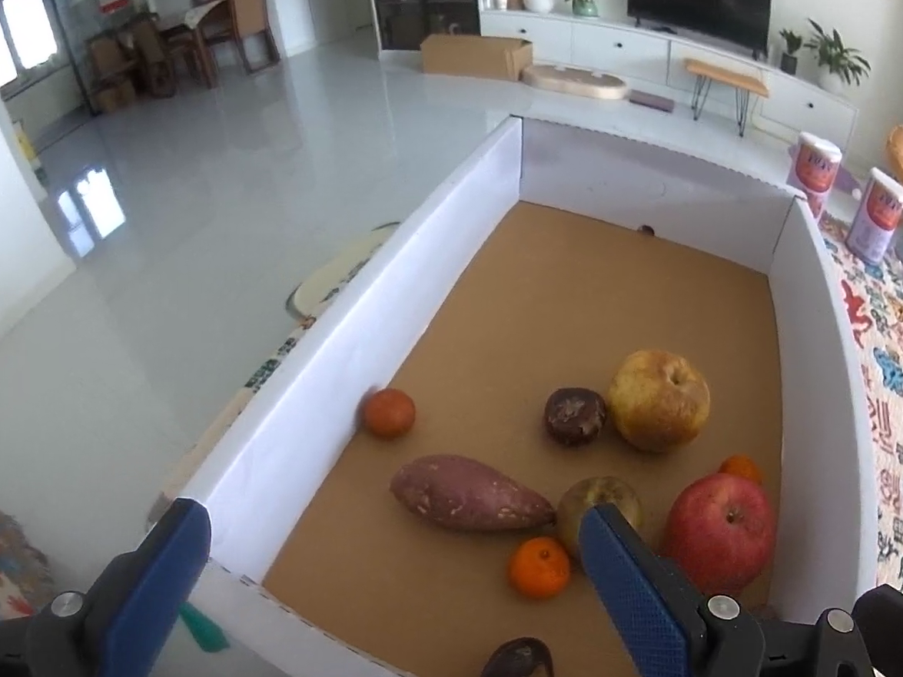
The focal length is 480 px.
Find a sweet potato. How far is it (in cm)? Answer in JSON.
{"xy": [459, 493], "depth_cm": 23.1}
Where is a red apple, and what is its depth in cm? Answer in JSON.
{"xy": [719, 524], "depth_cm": 17.8}
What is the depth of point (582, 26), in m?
2.043
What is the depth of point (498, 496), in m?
0.229
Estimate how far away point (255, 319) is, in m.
1.242
